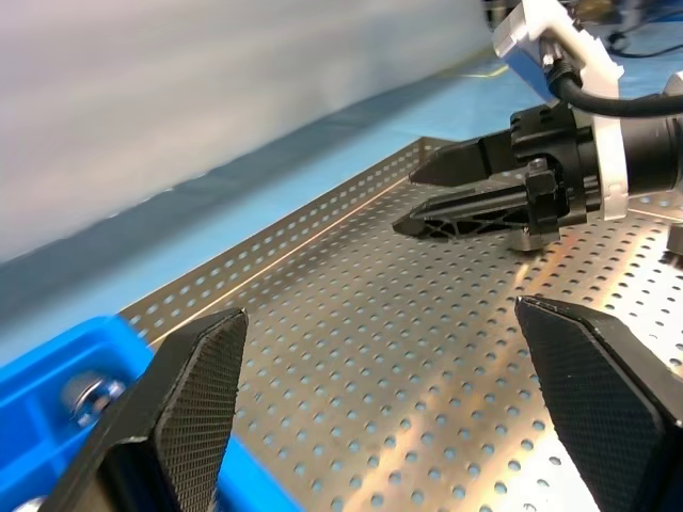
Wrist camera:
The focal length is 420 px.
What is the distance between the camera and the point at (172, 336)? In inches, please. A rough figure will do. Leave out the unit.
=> 3
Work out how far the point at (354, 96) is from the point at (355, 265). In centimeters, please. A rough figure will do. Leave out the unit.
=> 53
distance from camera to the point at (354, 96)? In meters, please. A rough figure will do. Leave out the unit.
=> 0.81
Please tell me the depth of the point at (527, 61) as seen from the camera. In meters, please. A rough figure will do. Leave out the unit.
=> 0.19
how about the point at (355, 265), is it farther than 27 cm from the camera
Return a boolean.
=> True
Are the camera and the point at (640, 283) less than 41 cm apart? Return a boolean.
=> True
